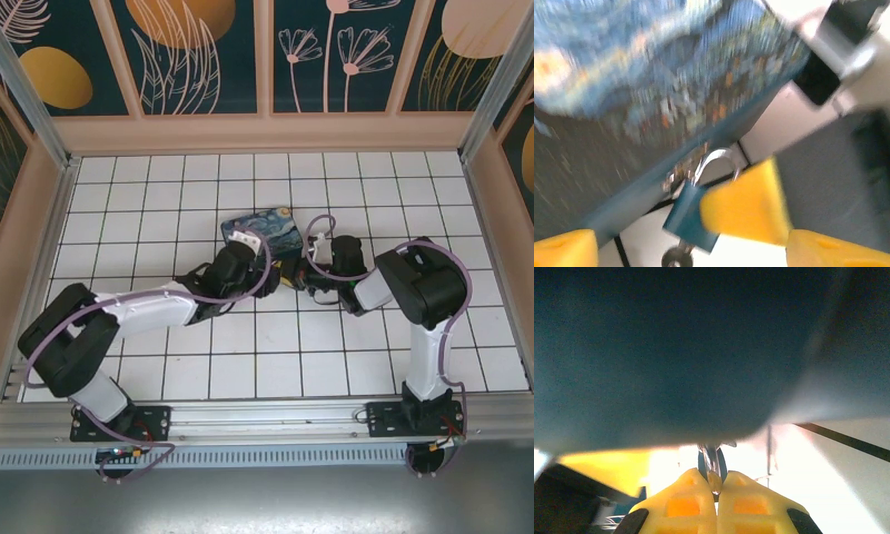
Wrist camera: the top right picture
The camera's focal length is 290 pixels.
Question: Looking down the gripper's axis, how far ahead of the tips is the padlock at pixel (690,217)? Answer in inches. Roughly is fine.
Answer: Roughly 1 in ahead of the tips.

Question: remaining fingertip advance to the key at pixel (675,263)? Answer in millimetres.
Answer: Around 25 mm to go.

